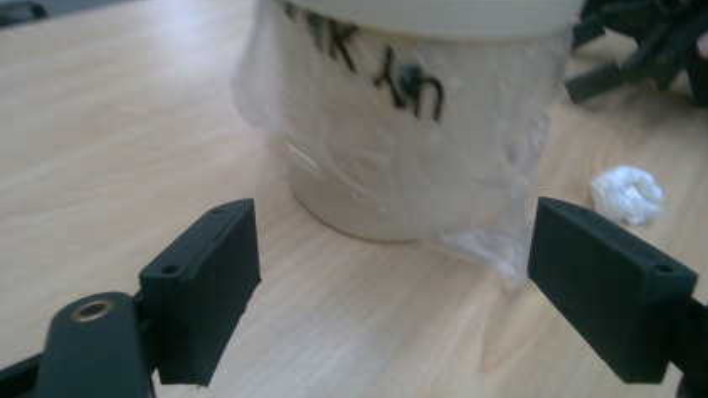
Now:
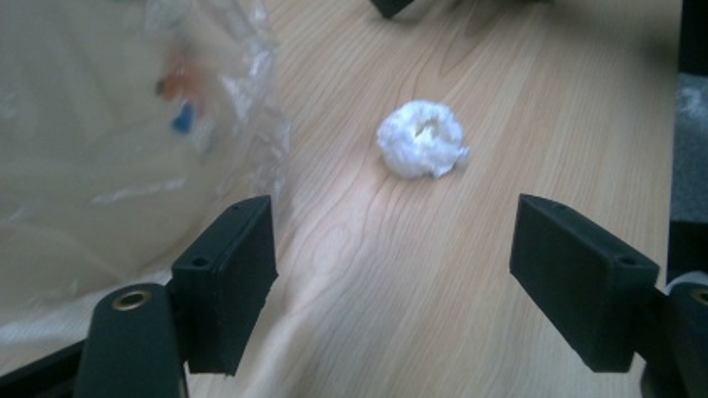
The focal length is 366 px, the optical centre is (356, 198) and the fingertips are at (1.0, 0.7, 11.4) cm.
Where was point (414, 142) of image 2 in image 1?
[625, 194]
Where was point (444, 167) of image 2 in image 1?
[638, 217]
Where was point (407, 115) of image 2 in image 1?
[621, 174]
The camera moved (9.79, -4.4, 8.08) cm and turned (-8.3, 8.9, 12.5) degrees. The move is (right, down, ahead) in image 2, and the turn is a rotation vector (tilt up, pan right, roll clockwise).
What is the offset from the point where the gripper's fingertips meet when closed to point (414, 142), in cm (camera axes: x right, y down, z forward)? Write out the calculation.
Same point in image 1: (625, 194)
Lens distortion: small
With the camera's turn undone = (625, 194) rotated by (8.3, -8.9, -12.5) degrees = (539, 95)
Parallax in x = 539 - 414 = 125 px
Pixels from centre = 539 - 356 = 183 px
Depth = (focal length * move right - pixels from centre * move ahead) / parallax = (366 * 9.79 - 183 * 8.08) / 125 = (3583.14 - 1478.64) / 125 = 2104.5 / 125 = 16.8 cm
Right of the camera = (x - centre x) * depth / focal length = (414 - 356) * 16.8 / 366 = 2.7 cm
Down from the camera = (y - centre y) * depth / focal length = (142 - 198) * 16.8 / 366 = -2.6 cm
Offset = (right, down, depth) - fingertips = (2.7, -2.6, 16.8) - (1.0, 0.7, 11.4) = (1.7, -3.3, 5.4) cm
Between the fingers? no
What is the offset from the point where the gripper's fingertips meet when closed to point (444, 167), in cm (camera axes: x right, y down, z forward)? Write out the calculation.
Same point in image 1: (638, 217)
Lens distortion: small
With the camera's turn undone = (638, 217) rotated by (8.3, -8.9, -12.5) degrees = (552, 114)
Parallax in x = 552 - 444 = 108 px
Pixels from centre = 552 - 356 = 196 px
Depth = (focal length * move right - pixels from centre * move ahead) / parallax = (366 * 9.79 - 196 * 8.08) / 108 = (3583.14 - 1583.68) / 108 = 1999.46 / 108 = 18.5 cm
Right of the camera = (x - centre x) * depth / focal length = (444 - 356) * 18.5 / 366 = 4.4 cm
Down from the camera = (y - centre y) * depth / focal length = (167 - 198) * 18.5 / 366 = -1.6 cm
Offset = (right, down, depth) - fingertips = (4.4, -1.6, 18.5) - (1.0, 0.7, 11.4) = (3.4, -2.3, 7.1) cm
Between the fingers? no
